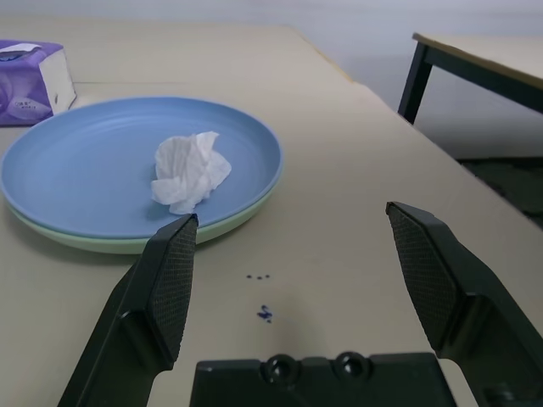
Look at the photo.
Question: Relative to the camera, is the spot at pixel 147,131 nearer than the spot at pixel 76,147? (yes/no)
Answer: no

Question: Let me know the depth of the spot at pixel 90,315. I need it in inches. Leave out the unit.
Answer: 7.2

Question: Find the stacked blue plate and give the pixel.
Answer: 93,174

